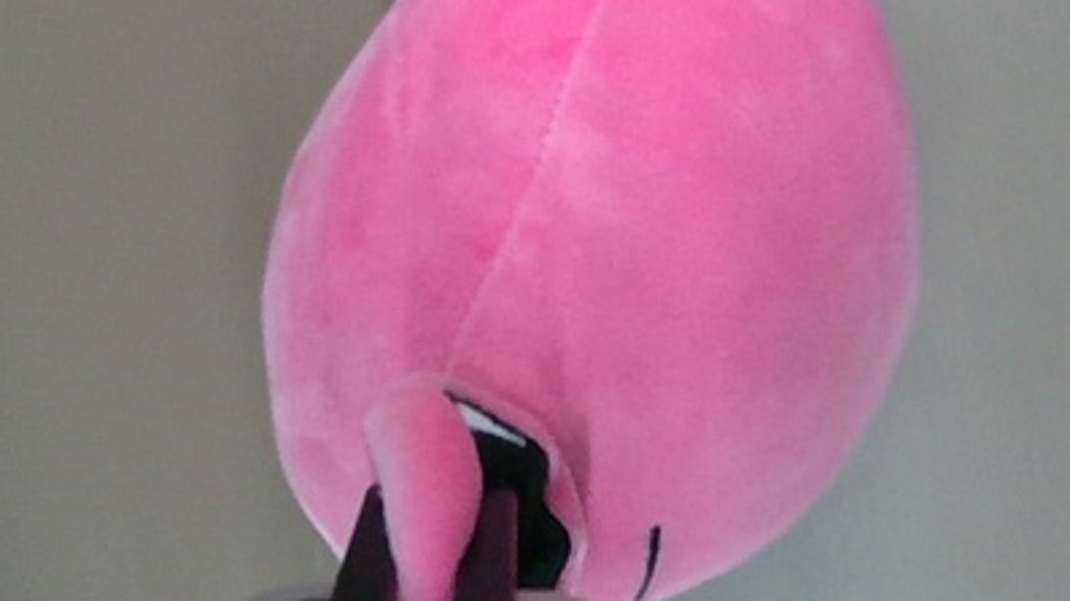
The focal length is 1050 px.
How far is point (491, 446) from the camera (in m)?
0.156
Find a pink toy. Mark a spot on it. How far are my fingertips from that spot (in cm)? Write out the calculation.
Where the fingertips would meet: at (437, 595), depth ≈ 16.4 cm
Pink toy: at (599, 200), depth ≈ 17.4 cm
Forward = object depth - fingertip depth = 17.4 - 16.4 = 1.0 cm
Right of the fingertips ≈ 2.6 cm
Down from the fingertips ≈ -6.2 cm
Total distance = √(forward² + right² + down²) = √(1.0² + 2.6² + (-6.2)²) = 6.8 cm
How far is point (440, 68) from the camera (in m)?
0.188
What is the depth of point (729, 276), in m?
0.182
